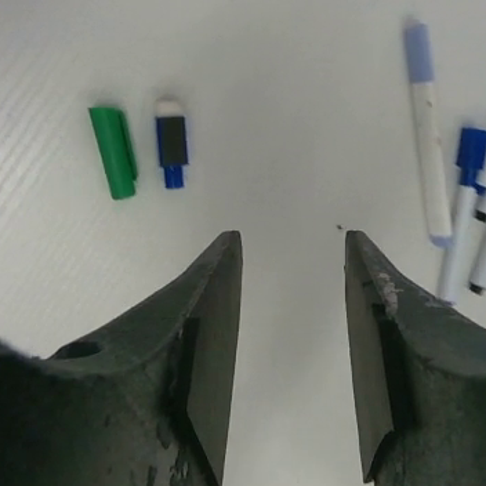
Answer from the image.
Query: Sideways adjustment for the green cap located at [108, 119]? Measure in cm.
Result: Left by 7.9 centimetres.
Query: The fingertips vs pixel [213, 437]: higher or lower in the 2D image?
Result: Higher.
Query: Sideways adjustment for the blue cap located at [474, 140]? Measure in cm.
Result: Right by 10.1 centimetres.
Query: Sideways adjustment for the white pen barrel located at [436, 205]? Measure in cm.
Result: Right by 8.0 centimetres.
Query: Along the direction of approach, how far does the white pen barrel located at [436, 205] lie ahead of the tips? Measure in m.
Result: Roughly 0.097 metres.
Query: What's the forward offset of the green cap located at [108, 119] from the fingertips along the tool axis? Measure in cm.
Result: Roughly 8.5 centimetres.
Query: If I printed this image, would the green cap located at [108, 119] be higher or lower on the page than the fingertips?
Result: Higher.
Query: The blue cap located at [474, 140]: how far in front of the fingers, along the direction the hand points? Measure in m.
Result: Roughly 0.124 metres.
